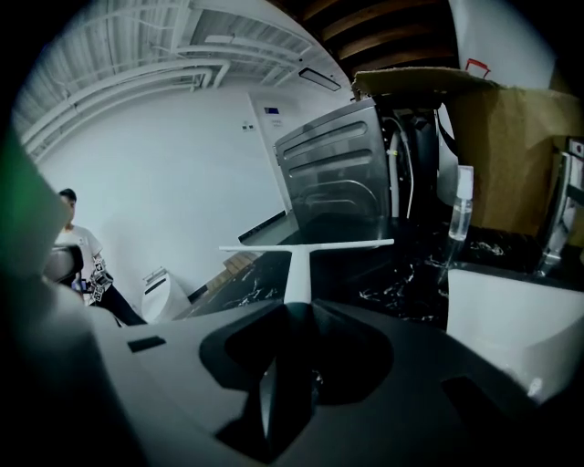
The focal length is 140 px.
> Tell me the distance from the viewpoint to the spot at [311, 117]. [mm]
Maybe 2451 millimeters.
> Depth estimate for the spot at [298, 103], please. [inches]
The depth is 85.9 inches.
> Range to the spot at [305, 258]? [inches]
Depth: 5.1 inches.
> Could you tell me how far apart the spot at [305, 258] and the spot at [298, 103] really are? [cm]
The distance is about 332.0 centimeters.
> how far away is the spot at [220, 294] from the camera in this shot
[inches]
It's about 7.6 inches away.
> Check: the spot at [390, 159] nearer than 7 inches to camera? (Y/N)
N
